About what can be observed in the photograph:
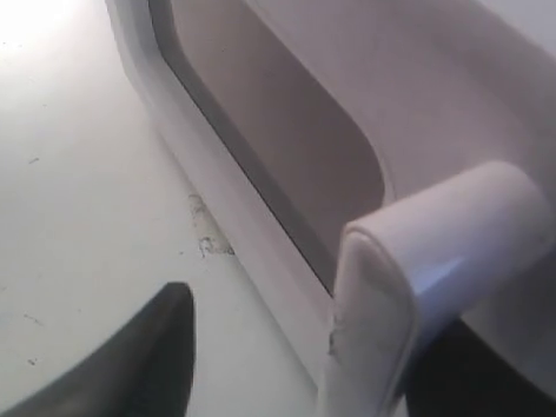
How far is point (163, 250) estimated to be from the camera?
354 millimetres

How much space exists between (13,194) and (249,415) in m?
0.350

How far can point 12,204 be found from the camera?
376mm

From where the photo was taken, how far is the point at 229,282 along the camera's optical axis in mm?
340

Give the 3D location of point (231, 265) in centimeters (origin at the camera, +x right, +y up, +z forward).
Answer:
(-2.7, -3.4, 34.6)

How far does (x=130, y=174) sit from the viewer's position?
0.389 meters

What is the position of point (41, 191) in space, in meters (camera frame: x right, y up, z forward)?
(-0.152, 0.011, 0.382)

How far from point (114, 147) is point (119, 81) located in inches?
2.63

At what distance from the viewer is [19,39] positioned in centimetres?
47.7

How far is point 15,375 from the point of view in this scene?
0.313m

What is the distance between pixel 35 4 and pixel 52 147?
0.179 meters

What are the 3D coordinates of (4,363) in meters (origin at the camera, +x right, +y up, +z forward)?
(-0.143, -0.080, 0.316)

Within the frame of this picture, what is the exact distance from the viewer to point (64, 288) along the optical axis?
341 millimetres

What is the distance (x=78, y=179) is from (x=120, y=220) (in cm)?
4.7

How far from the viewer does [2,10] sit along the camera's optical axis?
502 mm

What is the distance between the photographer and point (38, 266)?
35.0cm
